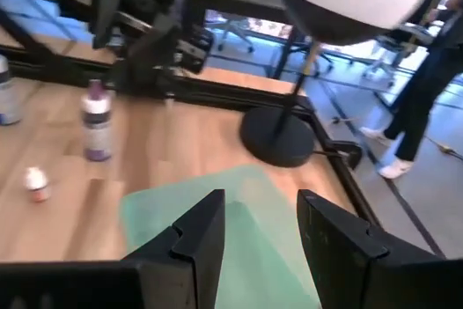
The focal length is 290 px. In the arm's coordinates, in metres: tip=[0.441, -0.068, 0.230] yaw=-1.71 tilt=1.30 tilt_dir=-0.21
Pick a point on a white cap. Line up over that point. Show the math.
White cap: pixel (35, 178)
Where the gripper would land: below the picture
Error right in the picture ≈ -0.195 m
Error up in the picture ≈ 0.159 m
Picture right, in the arm's axes = (cos(yaw), sin(yaw)) = (cos(-1.71), sin(-1.71)) = (-0.139, -0.990)
Picture up, in the arm's axes = (-sin(yaw), cos(yaw)) = (0.990, -0.139)
Move = error right × picture right + error up × picture up = -0.195 × (-0.139, -0.990) + 0.159 × (0.990, -0.139) = (0.185, 0.171) m
New position = tip + move = (0.441, -0.068) + (0.185, 0.171) = (0.626, 0.103) m
Length of the move = √(0.185² + 0.171²) = 0.252 m
Lined up to begin with (within 0.02 m)? 0.252 ≥ 0.02, so no
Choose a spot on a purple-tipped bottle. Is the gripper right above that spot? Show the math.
Purple-tipped bottle: pixel (96, 101)
Where the gripper would land: below the picture
Error right in the picture ≈ -0.158 m
Error up in the picture ≈ 0.240 m
Picture right, in the arm's axes = (cos(yaw), sin(yaw)) = (cos(-1.71), sin(-1.71)) = (-0.139, -0.990)
Picture up, in the arm's axes = (-sin(yaw), cos(yaw)) = (0.990, -0.139)
Move = error right × picture right + error up × picture up = -0.158 × (-0.139, -0.990) + 0.240 × (0.990, -0.139) = (0.260, 0.123) m
New position = tip + move = (0.441, -0.068) + (0.260, 0.123) = (0.701, 0.055) m
Length of the move = √(0.260² + 0.123²) = 0.288 m
Lined up (within 0.02 m)? 0.288 ≥ 0.02, so no
